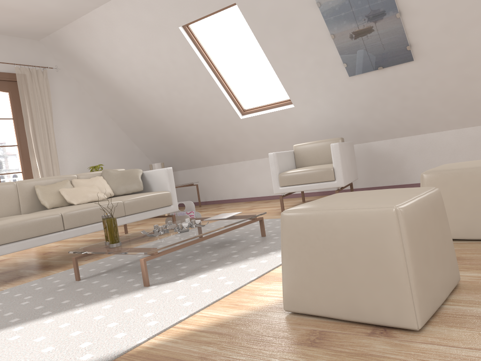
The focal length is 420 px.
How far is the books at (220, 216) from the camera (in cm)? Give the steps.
Endpoints: (203, 220), (241, 212)
Physical span ≈ 30.2 cm
Span in the image = √((241 - 203)² + (220 - 212)²) = 39 px
Distance from the camera = focal length × physical span / span in the image = 420 × 30.2 / 39 = 325.2 cm
